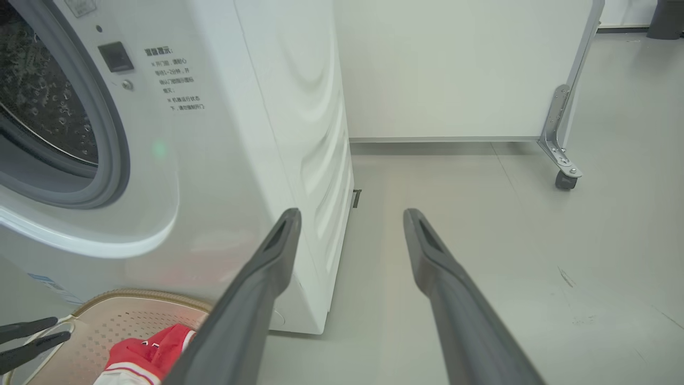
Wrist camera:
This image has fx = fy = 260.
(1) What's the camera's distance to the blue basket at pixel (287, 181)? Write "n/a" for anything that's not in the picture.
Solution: n/a
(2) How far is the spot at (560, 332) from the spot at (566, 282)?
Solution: Roughly 0.118 m.
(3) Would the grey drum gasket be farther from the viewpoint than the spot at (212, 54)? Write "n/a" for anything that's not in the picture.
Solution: Yep.
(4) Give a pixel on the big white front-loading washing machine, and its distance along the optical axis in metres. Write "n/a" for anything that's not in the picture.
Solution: (240, 133), 0.212 m
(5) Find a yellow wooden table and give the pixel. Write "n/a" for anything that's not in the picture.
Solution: n/a
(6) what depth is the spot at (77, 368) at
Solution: It's about 0.395 m away.
